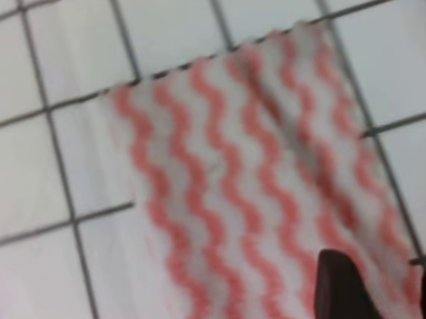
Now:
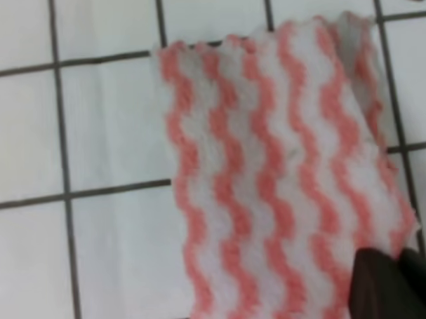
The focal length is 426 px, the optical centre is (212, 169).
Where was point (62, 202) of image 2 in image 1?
[71, 227]
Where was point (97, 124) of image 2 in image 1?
[91, 153]
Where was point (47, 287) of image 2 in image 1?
[68, 304]
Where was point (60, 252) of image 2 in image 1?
[74, 271]
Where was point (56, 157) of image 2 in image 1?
[59, 189]
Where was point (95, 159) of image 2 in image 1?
[93, 184]
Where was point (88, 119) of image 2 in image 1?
[82, 151]
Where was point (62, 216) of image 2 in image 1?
[71, 239]
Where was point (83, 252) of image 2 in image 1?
[95, 269]
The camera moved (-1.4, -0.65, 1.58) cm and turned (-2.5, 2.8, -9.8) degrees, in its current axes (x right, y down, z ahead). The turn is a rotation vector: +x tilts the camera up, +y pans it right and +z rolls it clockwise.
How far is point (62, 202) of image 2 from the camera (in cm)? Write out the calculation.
Same point in image 1: (71, 227)
Lens distortion: small
Corrected for the turn = (71, 227) rotated by (2.5, -2.8, 9.8) degrees = (42, 182)
Shift in x = 42 - 62 = -20 px
Pixels from centre = 42 - 212 = -170 px
Depth = (focal length × move right - pixels from centre × move ahead) / shift = (426 × (-1.4) - (-170) × 1.58) / (-20) = (-596.4 - (-268.6)) / (-20) = -327.8 / (-20) = 16.4 cm
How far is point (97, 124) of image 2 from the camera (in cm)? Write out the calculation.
Same point in image 1: (91, 153)
Lens distortion: small
Corrected for the turn = (91, 153) rotated by (2.5, -2.8, 9.8) degrees = (74, 111)
Shift in x = 74 - 97 = -23 px
Pixels from centre = 74 - 212 = -138 px
Depth = (focal length × move right - pixels from centre × move ahead) / shift = (426 × (-1.4) - (-138) × 1.58) / (-23) = (-596.4 - (-218.04)) / (-23) = -378.36 / (-23) = 16.5 cm
